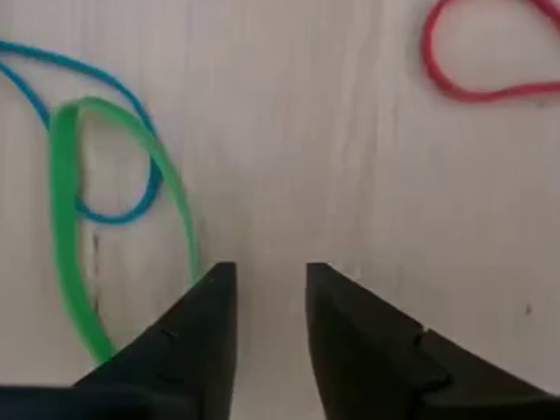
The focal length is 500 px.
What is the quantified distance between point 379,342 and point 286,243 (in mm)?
51

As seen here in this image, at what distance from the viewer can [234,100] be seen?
4.77 inches

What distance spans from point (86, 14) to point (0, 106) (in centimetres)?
3.2

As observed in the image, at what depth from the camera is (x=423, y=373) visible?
64 mm

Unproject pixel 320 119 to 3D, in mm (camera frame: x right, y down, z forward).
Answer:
(9, -22, 122)

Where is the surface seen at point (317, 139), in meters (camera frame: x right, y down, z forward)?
(0.009, -0.017, 0.122)

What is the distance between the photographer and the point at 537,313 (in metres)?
0.122

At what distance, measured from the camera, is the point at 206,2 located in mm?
122

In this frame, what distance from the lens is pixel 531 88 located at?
12.3 centimetres

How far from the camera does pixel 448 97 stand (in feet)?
0.404

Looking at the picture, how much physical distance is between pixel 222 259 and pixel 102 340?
0.036m

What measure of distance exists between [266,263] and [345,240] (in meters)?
0.019

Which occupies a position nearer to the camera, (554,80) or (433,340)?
(433,340)

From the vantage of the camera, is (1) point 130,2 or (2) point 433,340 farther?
(1) point 130,2

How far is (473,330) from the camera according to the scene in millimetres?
122

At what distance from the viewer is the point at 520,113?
0.406ft
